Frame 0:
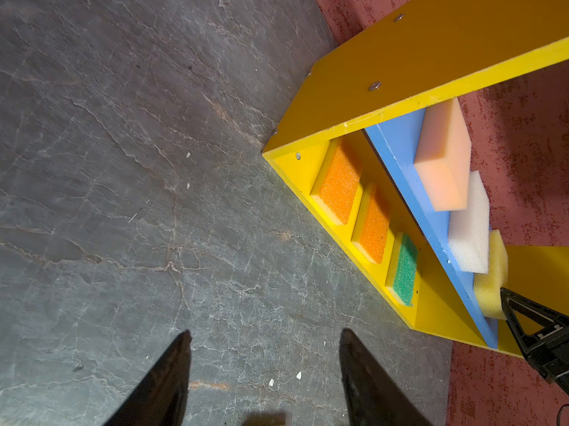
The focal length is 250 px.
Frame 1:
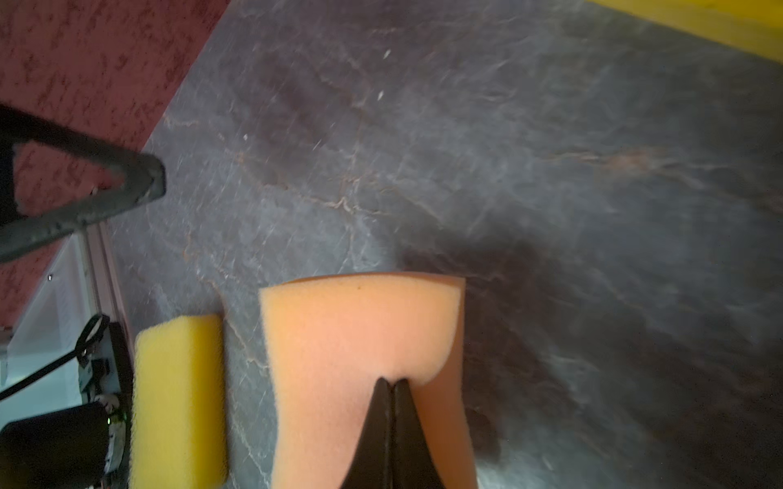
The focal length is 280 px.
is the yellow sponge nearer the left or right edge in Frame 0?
right
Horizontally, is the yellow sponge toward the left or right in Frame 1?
left
